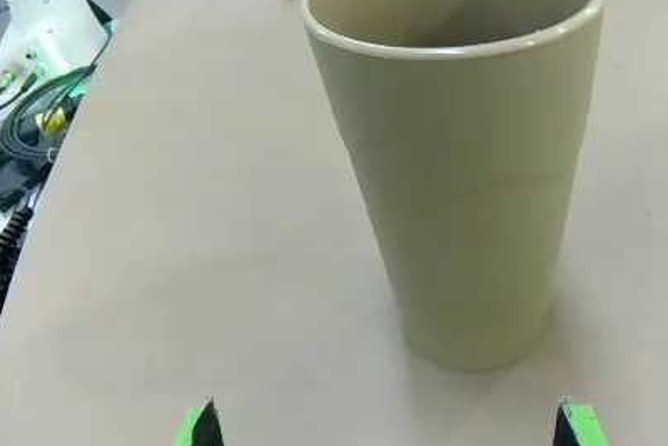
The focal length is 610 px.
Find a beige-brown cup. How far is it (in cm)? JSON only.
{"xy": [448, 141], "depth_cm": 15.5}
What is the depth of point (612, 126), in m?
0.35
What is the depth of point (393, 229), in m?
0.20
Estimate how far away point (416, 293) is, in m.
0.22
